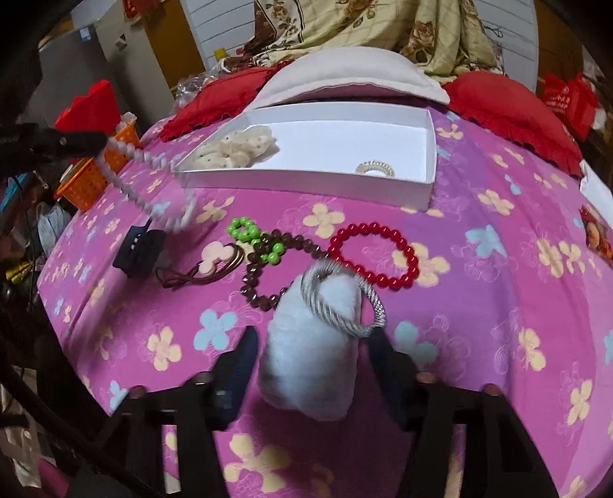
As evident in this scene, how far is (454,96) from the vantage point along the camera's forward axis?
0.31m

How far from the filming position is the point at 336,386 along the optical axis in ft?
0.33

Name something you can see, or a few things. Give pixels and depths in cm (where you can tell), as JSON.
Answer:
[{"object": "flat pink charm", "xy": [217, 255], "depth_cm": 20.1}, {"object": "pale bead strand", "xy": [146, 161]}]

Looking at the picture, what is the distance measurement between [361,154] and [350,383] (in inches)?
9.97

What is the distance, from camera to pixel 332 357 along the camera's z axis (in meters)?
0.11

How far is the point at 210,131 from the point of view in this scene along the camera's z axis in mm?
441

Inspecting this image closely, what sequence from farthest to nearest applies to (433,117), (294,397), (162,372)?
(433,117), (162,372), (294,397)

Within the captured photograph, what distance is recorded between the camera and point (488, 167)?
8.20 inches

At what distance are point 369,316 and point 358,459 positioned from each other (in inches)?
3.65

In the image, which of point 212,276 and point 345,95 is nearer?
point 212,276

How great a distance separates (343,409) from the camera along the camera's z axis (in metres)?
0.10

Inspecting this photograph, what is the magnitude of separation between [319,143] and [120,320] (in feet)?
1.09

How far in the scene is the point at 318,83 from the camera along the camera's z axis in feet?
1.16

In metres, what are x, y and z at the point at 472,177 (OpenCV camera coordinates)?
(0.189, -0.109, 0.208)

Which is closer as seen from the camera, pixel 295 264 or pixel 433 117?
pixel 295 264

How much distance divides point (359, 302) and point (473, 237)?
0.414ft

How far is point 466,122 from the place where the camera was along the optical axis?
28.3 centimetres

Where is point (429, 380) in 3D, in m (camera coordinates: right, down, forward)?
(0.040, 0.036, 0.066)
